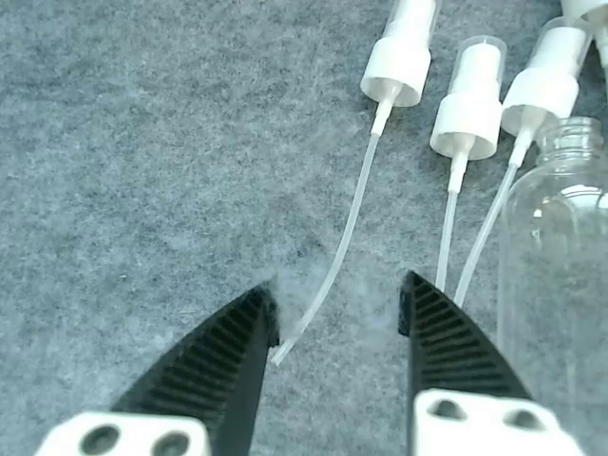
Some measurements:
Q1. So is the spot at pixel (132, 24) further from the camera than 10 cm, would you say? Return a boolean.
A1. true

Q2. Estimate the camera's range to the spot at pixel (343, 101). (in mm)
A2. 171 mm

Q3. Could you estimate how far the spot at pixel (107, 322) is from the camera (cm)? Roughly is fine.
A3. 16 cm

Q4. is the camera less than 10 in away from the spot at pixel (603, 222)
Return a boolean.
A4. true

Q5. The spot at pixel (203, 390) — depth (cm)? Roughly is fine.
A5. 9 cm

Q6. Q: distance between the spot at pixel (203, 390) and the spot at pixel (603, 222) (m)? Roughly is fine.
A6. 0.15 m

